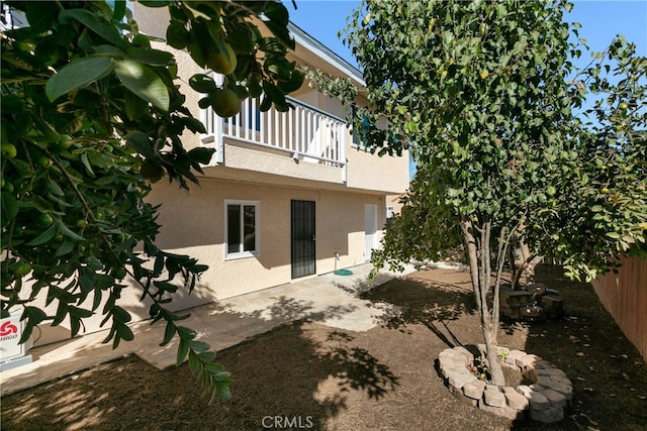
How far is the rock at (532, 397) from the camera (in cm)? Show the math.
Edge pixels: (517, 386), (547, 408)
Actual size ≈ 40.6 cm
Size in pixels = √((547 - 517)² + (408 - 386)²) = 37 px
Focal length ≈ 290 px
Depth = focal length · actual size / size in pixels = 290 · 40.6 / 37 = 318.2 cm
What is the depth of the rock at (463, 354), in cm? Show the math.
Edge pixels: (455, 346), (472, 362)
Actual size ≈ 34.7 cm
Size in pixels = √((472 - 455)² + (362 - 346)²) = 23 px
Depth = focal length · actual size / size in pixels = 290 · 34.7 / 23 = 437.5 cm
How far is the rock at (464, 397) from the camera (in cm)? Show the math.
Edge pixels: (450, 385), (476, 406)
Actual size ≈ 40.1 cm
Size in pixels = √((476 - 450)² + (406 - 385)²) = 33 px
Depth = focal length · actual size / size in pixels = 290 · 40.1 / 33 = 352.4 cm
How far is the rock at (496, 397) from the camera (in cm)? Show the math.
Edge pixels: (483, 396), (505, 396)
Actual size ≈ 24.9 cm
Size in pixels = 505 - 483 = 22 px
Depth = focal length · actual size / size in pixels = 290 · 24.9 / 22 = 328.2 cm
